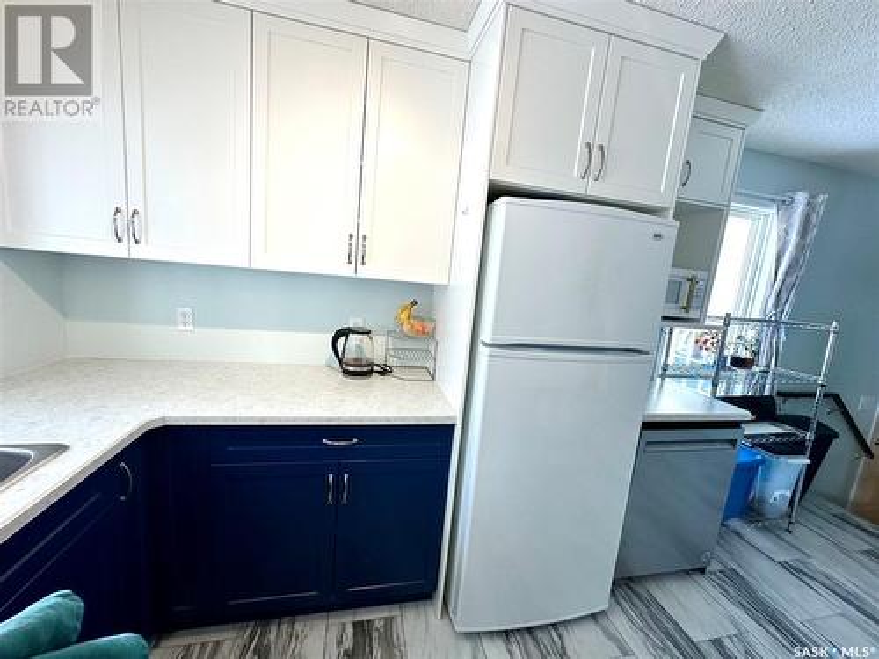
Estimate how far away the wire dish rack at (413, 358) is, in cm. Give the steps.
Endpoints: (384, 355), (435, 355)
True span ≈ 27.1 cm
Span in pixels = 435 − 384 = 51 px
Focal length ≈ 390 px
Distance = focal length × true span / span in pixels = 390 × 27.1 / 51 = 207.2 cm
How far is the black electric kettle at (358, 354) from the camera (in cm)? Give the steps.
Endpoints: (338, 367), (392, 367)
True span ≈ 26.0 cm
Span in pixels = 392 − 338 = 54 px
Distance = focal length × true span / span in pixels = 390 × 26.0 / 54 = 187.8 cm
